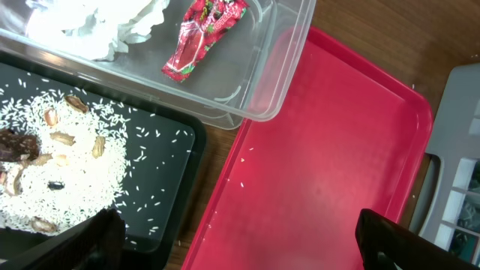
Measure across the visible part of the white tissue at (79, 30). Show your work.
Actual span: about 12.8 cm
Endpoints: (27, 30), (151, 30)
Apparent span = 151 - 27 = 124 px
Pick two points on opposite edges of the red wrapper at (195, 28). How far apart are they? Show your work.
Actual span: about 4.3 cm
Endpoints: (184, 18), (213, 44)
Apparent span = sqrt((213 - 184)^2 + (44 - 18)^2) = 39 px
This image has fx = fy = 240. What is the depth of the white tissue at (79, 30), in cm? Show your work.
Depth = focal length * actual span / apparent span = 240 * 12.8 / 124 = 24.8 cm
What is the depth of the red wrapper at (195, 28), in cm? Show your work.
Depth = focal length * actual span / apparent span = 240 * 4.3 / 39 = 26.5 cm
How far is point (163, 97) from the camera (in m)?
0.29
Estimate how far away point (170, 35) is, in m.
0.29
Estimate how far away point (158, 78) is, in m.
0.29
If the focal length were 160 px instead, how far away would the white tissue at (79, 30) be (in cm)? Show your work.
Depth = focal length * actual span / apparent span = 160 * 12.8 / 124 = 16.5 cm
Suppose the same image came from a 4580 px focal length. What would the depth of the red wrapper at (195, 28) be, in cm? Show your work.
Depth = focal length * actual span / apparent span = 4580 * 4.3 / 39 = 505.0 cm
